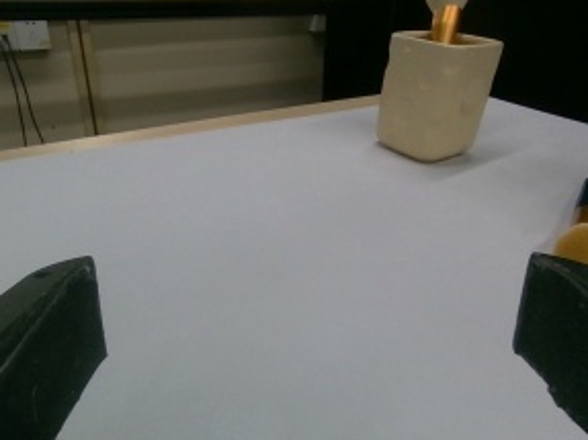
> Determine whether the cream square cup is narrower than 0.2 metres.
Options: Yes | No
Yes
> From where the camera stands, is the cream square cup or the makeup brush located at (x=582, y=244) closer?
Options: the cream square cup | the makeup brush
the makeup brush
